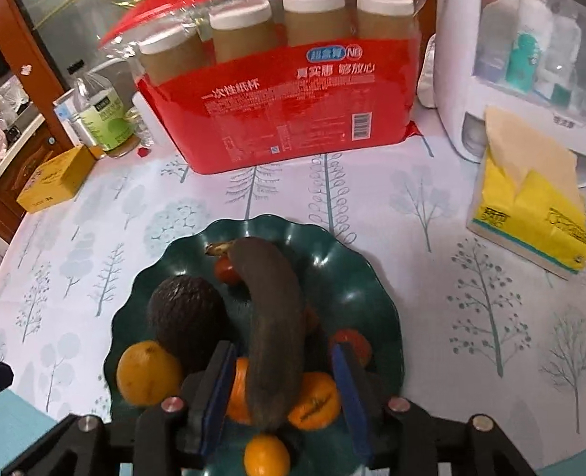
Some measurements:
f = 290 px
At what distance from the camera does the avocado seen at (186,315) appear? In cm, please.
18.0
What's the distance to the banana seen at (271,326) from the camera position? In cm, please.
15.8
Compute the depth of the green plate seen at (360,274) in camera coordinates. In cm, please.
21.7
How far is the spot at (424,39) away from the avocado seen at (186,315)? In cm, please.
47.2
Work out how far the spot at (402,119) is from the camera's viewpoint. In cm, please.
30.3
